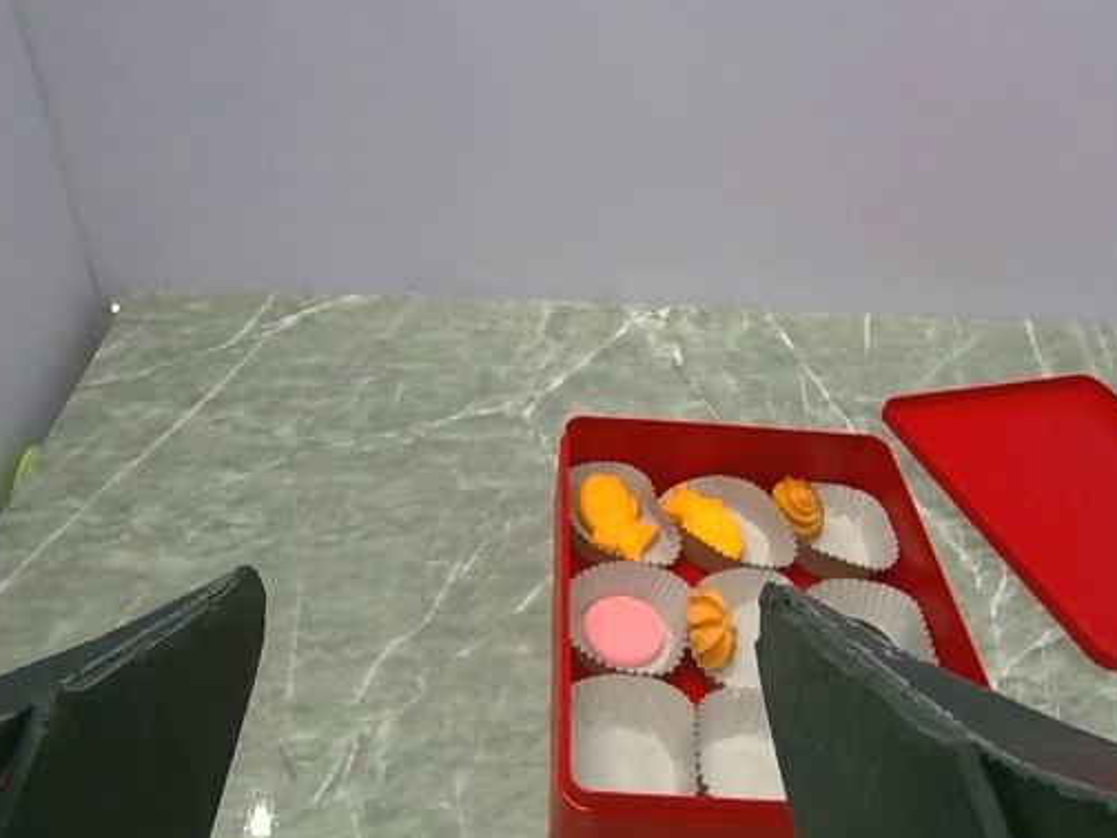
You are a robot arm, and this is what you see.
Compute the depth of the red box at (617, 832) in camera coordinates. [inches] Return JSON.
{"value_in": 14.2}
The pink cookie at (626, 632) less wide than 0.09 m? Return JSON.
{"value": true}
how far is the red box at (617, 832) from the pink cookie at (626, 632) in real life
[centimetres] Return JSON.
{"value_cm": 13.2}
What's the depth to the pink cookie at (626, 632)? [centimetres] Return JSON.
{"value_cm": 47.4}
